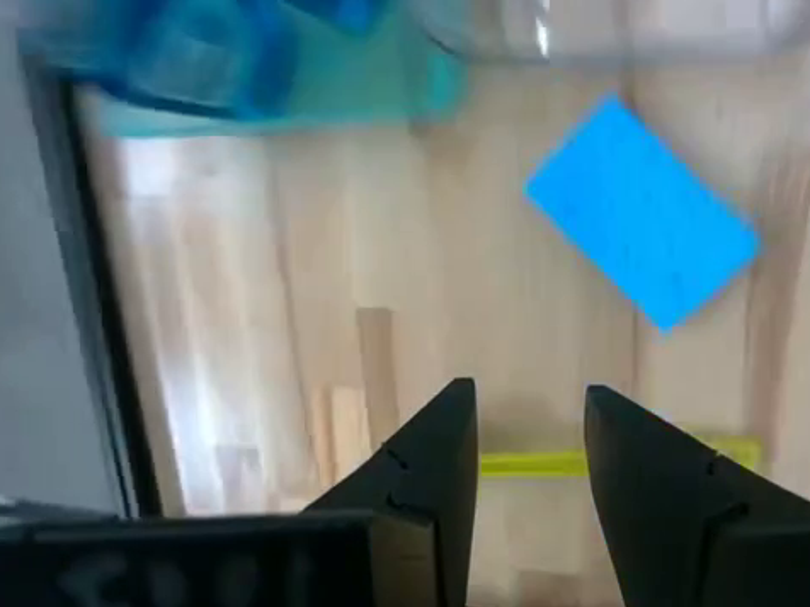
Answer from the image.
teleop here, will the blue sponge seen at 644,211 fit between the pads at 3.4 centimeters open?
No
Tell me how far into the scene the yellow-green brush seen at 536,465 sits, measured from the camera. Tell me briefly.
I'd say 31.3 centimeters.
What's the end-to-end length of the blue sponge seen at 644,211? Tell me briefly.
Around 10.6 centimeters, longest side.
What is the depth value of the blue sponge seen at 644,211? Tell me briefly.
About 27.1 centimeters from the camera.
